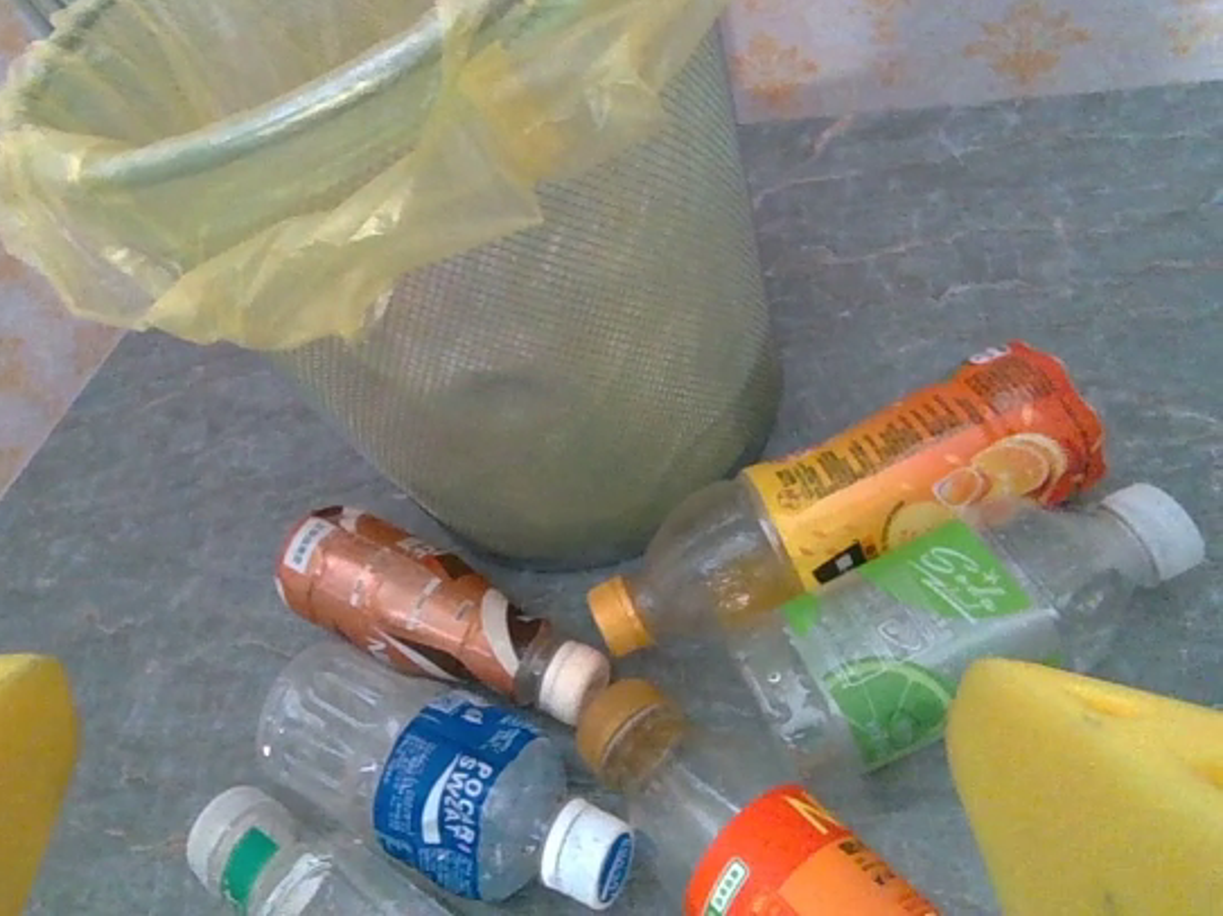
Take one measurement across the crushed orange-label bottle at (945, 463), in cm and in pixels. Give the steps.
Physical size ≈ 12.1 cm
Endpoints: (781, 544), (1081, 397)
Size in pixels = √((1081 - 781)² + (544 - 397)²) = 334 px
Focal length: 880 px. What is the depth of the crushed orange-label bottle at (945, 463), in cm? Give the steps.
Distance from the camera = focal length · physical size / size in pixels = 880 · 12.1 / 334 = 31.9 cm
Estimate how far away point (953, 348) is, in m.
0.422
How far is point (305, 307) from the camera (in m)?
0.259
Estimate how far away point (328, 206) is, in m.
0.250
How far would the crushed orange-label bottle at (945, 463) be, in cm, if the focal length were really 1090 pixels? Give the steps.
Distance from the camera = focal length · physical size / size in pixels = 1090 · 12.1 / 334 = 39.5 cm
